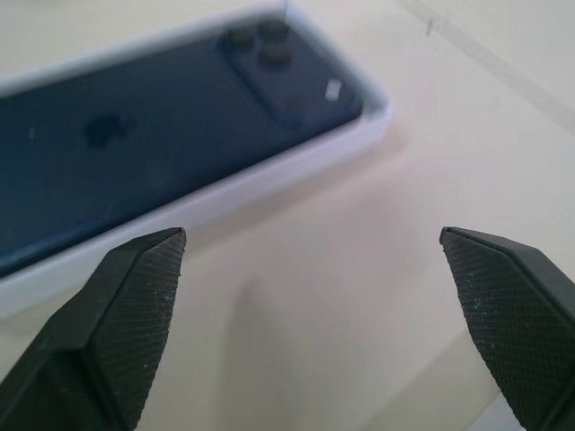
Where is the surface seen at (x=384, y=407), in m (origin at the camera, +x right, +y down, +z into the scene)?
(0.030, 0.056, 0.103)

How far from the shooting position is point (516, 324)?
2.72 inches

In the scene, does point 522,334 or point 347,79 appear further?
point 347,79

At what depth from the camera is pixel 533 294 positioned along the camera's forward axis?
0.065 m

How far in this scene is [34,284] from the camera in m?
0.111

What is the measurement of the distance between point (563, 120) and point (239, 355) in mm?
207

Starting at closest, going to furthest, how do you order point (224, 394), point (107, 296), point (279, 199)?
point (107, 296) < point (224, 394) < point (279, 199)

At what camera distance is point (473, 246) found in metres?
0.085

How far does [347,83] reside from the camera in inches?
6.36

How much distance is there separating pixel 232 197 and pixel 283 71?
6.9 centimetres

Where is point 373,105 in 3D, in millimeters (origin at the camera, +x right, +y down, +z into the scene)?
(42, -51, 165)

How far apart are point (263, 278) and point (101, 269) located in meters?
0.065

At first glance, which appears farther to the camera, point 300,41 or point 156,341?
point 300,41

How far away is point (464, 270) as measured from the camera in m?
0.089

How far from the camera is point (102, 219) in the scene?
115mm

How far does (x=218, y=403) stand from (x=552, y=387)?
0.079 m

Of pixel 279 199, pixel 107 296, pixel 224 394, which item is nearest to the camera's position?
pixel 107 296

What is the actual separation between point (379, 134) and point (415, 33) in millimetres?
103

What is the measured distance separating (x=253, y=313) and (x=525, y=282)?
0.078 m

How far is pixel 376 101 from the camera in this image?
167 millimetres

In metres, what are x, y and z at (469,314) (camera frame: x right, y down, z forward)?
(0.046, 0.025, 0.087)
